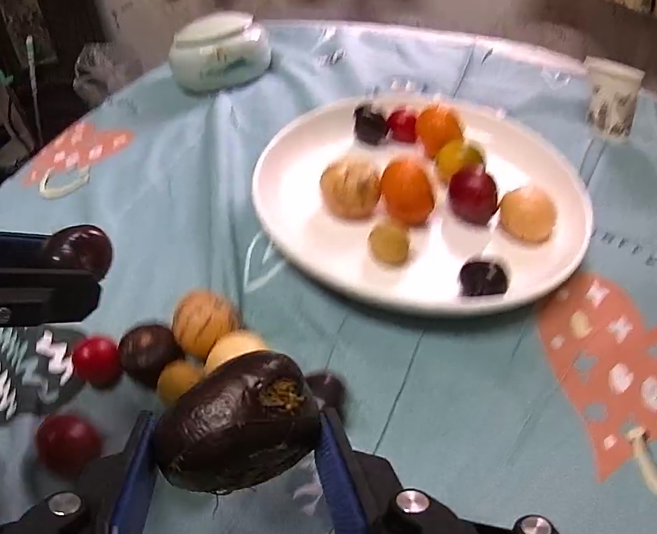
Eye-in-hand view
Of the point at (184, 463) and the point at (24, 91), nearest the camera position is the point at (184, 463).
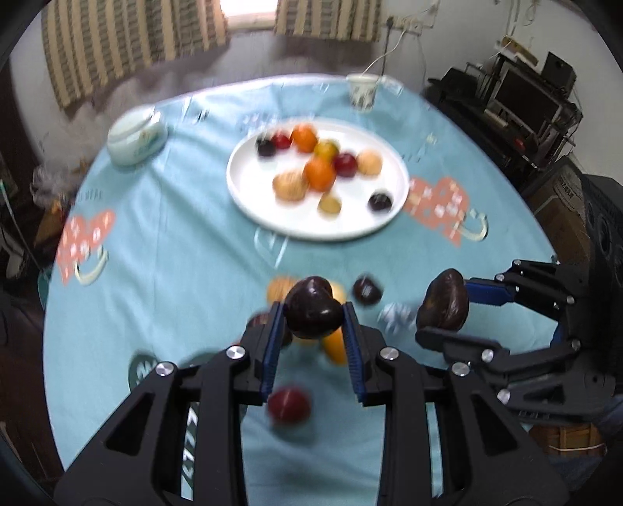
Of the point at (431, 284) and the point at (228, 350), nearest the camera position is the point at (228, 350).
